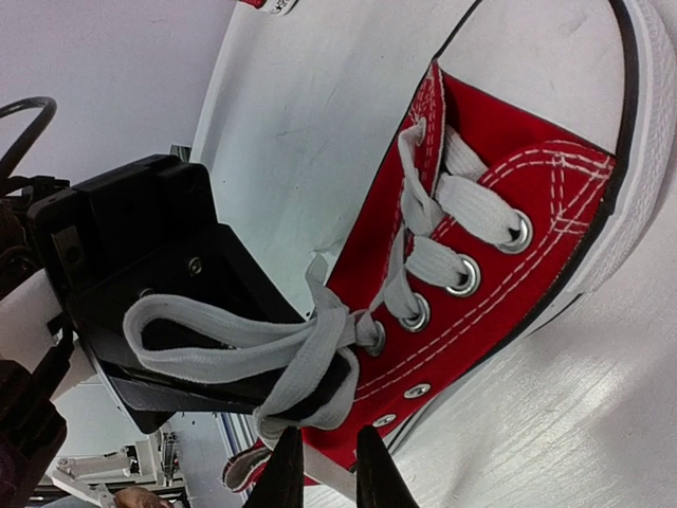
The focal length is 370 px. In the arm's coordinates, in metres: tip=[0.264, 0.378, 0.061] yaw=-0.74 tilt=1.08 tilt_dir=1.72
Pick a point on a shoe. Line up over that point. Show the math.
Shoe: pixel (513, 195)
Going straight down, the gripper lands at: (401, 419)
Offset right in the picture ≈ 0.046 m
Offset up in the picture ≈ 0.061 m
Picture right, in the arm's axes = (cos(yaw), sin(yaw)) = (cos(-0.74), sin(-0.74)) = (0.738, -0.674)
Picture up, in the arm's axes = (-sin(yaw), cos(yaw)) = (0.674, 0.738)
Move = offset right × picture right + offset up × picture up = 0.046 × (0.738, -0.674) + 0.061 × (0.674, 0.738) = (0.075, 0.014) m
Goal = tip + move = (0.264, 0.378) + (0.075, 0.014) = (0.339, 0.392) m
Distance to move = √(0.075² + 0.014²) = 0.076 m
Already lined up (within 0.02 m)? 0.076 ≥ 0.02, so no
